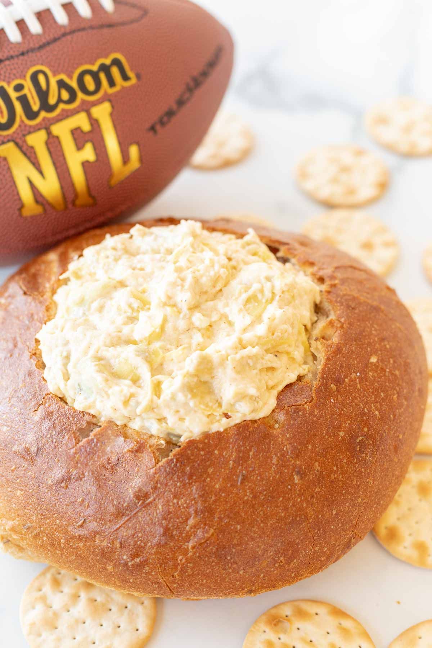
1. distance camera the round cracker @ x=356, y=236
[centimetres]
66.1 cm.
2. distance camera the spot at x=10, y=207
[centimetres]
54.5 cm.
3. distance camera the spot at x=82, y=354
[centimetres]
47.2 cm.
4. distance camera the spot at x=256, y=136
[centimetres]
75.0 cm.
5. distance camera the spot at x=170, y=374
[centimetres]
46.7 cm.
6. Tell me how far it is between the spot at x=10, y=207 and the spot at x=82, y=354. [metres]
0.116 m.
